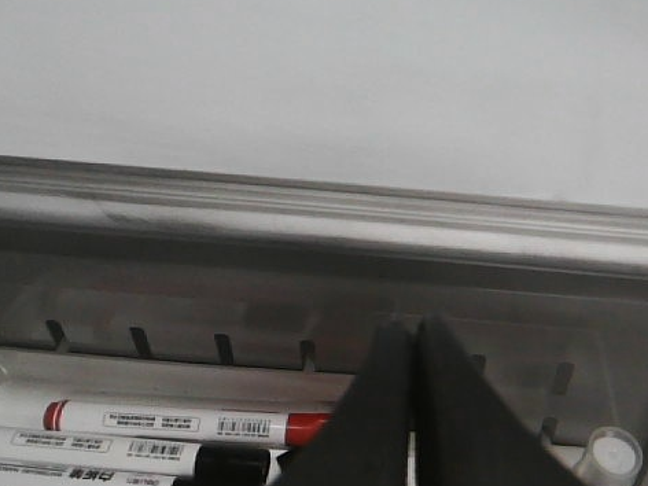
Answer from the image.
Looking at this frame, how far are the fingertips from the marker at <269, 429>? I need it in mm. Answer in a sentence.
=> Distance from the claw tips to the marker at <269, 429> is estimated at 224 mm.
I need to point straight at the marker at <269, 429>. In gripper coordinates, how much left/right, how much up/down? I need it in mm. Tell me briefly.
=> It's 67 mm to the left and 145 mm down.
